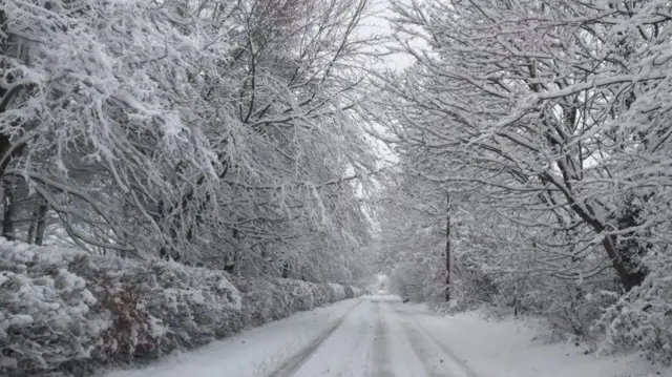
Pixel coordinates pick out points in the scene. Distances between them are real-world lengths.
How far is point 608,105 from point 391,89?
4172 millimetres

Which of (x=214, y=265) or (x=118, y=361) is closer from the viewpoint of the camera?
(x=118, y=361)

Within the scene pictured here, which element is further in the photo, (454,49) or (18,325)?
(454,49)

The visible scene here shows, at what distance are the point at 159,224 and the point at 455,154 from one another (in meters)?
6.79

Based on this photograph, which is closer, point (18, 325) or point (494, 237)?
point (18, 325)

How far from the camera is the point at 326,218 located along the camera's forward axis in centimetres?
1030

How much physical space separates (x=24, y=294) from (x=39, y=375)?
0.95 meters

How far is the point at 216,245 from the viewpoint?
1407 centimetres

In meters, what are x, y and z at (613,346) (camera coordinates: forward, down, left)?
(8.13, 2.60, -4.59)

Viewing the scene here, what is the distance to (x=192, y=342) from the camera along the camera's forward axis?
9.44 meters

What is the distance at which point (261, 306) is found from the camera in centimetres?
1477

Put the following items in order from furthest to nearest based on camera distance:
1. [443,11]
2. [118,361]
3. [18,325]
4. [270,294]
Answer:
[270,294], [443,11], [118,361], [18,325]

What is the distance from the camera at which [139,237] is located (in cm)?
1070

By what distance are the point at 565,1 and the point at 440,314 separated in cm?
2523

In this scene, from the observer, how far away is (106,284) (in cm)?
648

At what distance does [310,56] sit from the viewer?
12234 mm

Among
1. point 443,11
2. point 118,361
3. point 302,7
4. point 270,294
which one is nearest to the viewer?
point 118,361

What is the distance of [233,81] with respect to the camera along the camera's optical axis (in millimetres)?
11898

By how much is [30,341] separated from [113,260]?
241cm

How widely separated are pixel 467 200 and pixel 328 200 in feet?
11.8

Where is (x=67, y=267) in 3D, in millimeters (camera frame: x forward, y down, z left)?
(5863, 939, 3199)

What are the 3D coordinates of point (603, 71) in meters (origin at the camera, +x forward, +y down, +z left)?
(4.80, -1.14, -2.61)

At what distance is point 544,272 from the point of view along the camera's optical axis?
9898 millimetres
